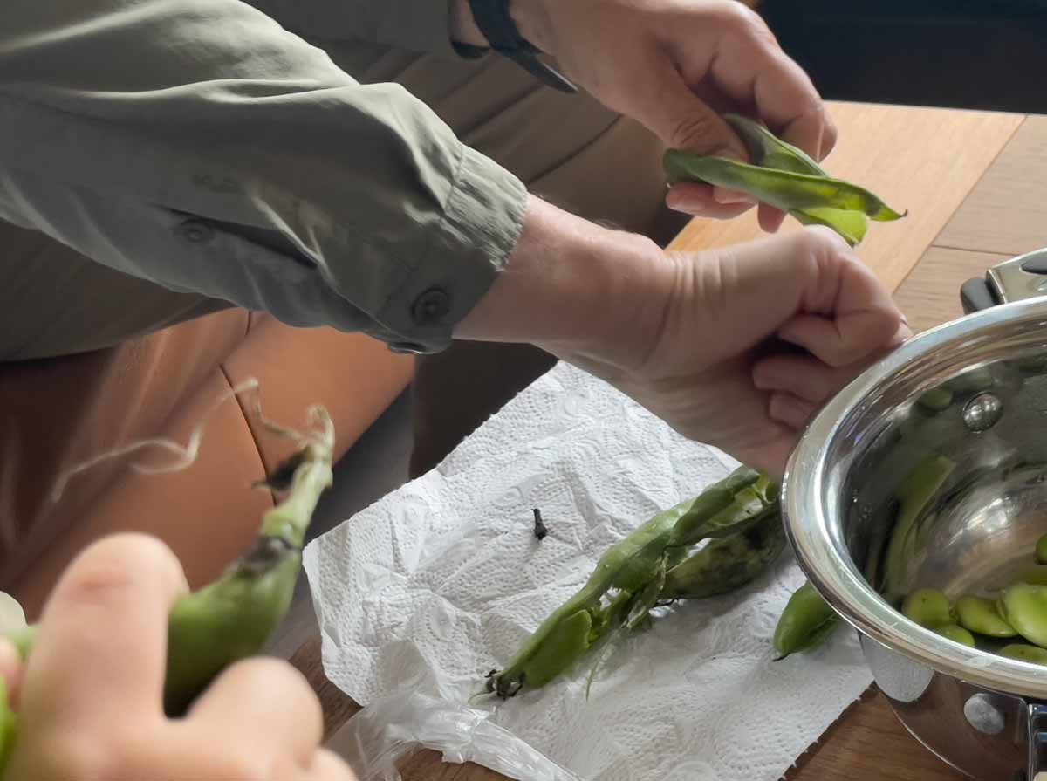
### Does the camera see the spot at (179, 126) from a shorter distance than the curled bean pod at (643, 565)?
yes

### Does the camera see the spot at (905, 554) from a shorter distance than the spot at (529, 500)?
yes

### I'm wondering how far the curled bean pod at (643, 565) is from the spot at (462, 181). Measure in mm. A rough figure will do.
171

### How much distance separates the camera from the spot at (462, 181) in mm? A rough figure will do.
599

